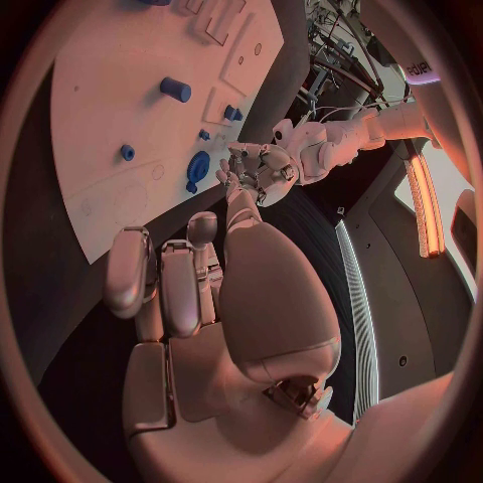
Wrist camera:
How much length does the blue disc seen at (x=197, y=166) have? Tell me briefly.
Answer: About 7.6 cm.
